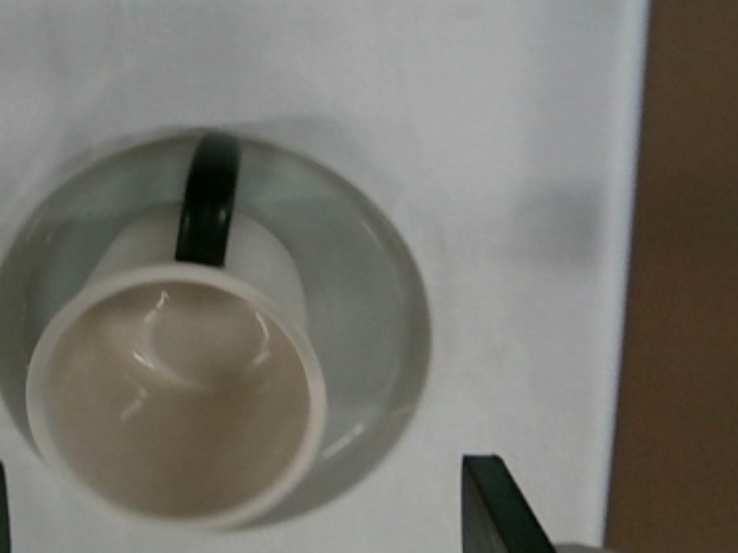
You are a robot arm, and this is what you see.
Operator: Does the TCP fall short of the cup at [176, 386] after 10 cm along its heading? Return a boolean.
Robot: true
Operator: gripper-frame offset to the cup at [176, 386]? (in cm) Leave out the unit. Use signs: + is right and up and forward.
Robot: [-3.6, -4.6, 17.0]
